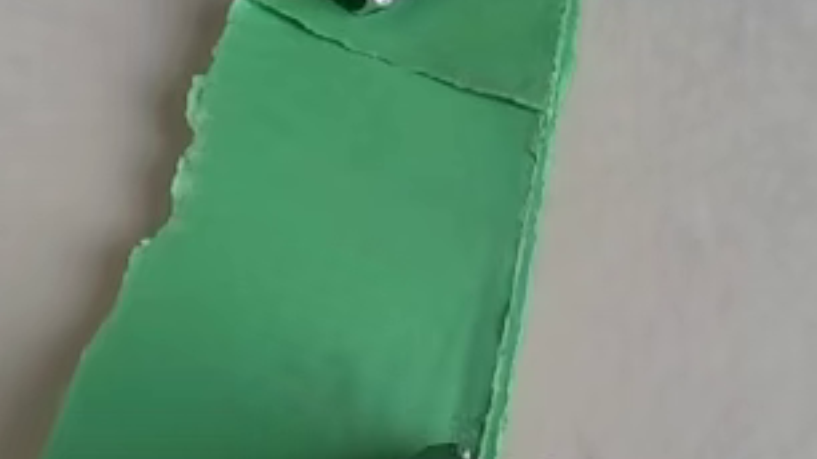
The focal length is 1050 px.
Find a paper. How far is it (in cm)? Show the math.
Pixel: (313, 324)
Edge pixels: (177, 177), (518, 316)
Size in the image = √((518 − 177)² + (316 − 177)²) = 368 px
Physical size ≈ 4.0 cm
Distance from the camera = focal length × physical size ÷ size in the image = 1050 × 4.0 ÷ 368 = 11.4 cm
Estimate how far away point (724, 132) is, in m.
0.121
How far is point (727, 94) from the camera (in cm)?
12.3
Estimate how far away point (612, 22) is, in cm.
12.4
